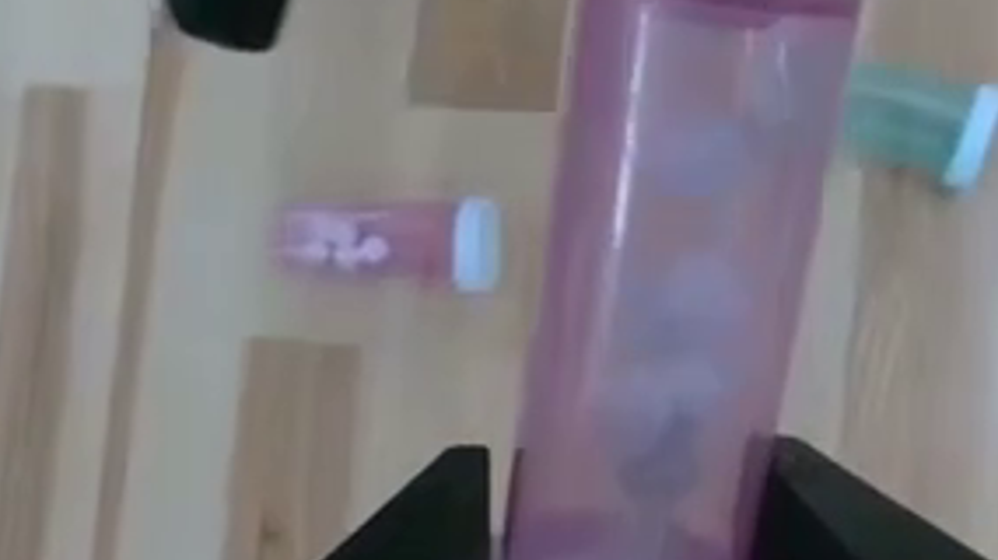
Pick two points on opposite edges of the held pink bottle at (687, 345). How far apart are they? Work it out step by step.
True size: about 2.2 cm
Edge pixels: (536, 323), (789, 361)
Size in pixels = sqrt((789 - 536)^2 + (361 - 323)^2) = 256 px
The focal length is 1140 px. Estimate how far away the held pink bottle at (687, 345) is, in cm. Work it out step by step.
Depth = focal length * true size / size in pixels = 1140 * 2.2 / 256 = 9.8 cm
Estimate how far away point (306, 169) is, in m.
0.348
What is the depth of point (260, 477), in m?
0.345
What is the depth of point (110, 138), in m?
0.362
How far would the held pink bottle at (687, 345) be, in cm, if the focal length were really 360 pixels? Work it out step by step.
Depth = focal length * true size / size in pixels = 360 * 2.2 / 256 = 3.1 cm
